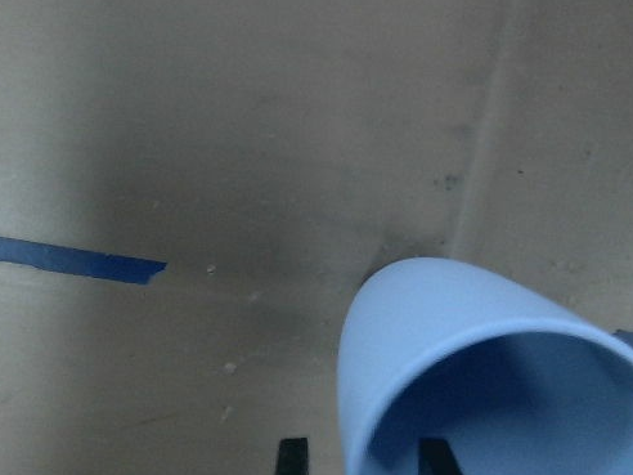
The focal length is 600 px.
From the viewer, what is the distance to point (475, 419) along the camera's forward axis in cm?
21.5

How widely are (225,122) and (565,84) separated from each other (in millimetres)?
125

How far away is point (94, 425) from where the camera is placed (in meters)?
0.238

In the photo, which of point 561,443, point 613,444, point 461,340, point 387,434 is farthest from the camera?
point 387,434

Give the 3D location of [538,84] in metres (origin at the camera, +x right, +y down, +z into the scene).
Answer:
(0.081, -0.056, 0.217)

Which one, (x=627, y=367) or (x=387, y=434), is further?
(x=387, y=434)

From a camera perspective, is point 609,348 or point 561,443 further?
point 561,443

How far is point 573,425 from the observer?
0.572 ft

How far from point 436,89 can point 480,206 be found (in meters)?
0.047

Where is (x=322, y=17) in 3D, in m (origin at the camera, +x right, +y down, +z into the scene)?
(0.002, -0.076, 0.208)

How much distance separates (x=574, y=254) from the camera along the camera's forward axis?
0.233m

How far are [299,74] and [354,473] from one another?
138mm

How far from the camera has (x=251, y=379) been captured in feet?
0.777

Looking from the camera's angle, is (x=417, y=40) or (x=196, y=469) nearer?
(x=417, y=40)

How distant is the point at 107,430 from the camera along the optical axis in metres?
0.238

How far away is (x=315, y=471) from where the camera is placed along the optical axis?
248 millimetres

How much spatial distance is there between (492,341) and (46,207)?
0.174 m

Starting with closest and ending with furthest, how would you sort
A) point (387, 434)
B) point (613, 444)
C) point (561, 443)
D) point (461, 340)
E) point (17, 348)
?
point (461, 340) → point (613, 444) → point (561, 443) → point (387, 434) → point (17, 348)

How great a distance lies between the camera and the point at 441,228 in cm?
22.7

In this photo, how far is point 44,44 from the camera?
0.205 metres

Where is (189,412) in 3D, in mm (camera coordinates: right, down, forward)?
(-51, 70, 238)

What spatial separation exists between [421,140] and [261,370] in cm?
10.8

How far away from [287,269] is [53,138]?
0.314ft
